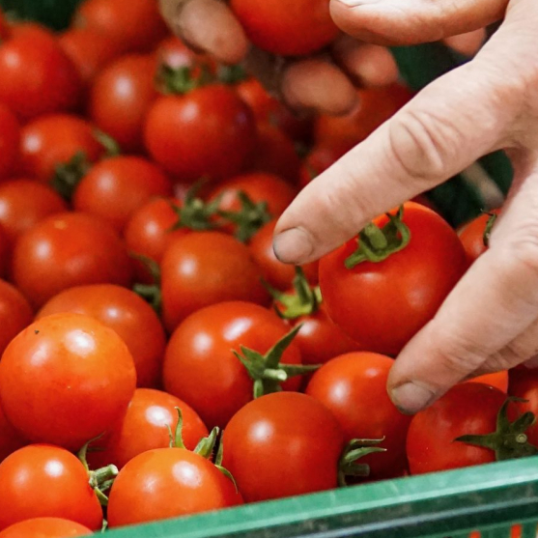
The depth of the red tomato @ (391, 277) is 0.608 metres.
The photo places pixel (7, 78) at a depth of 0.845 metres.
The distance separating pixel (173, 215) and the red tomato @ (391, 277) is roughly 0.180 metres.
Along the camera's viewing axis, pixel (30, 125) is 0.845 metres out.
Pixel (173, 215) is at a depth of 0.773 metres.
Measured from the camera, pixel (244, 12) is 0.758 metres away.
The real-world distance between pixel (30, 125) and pixel (7, 78) is approximately 0.020 metres.
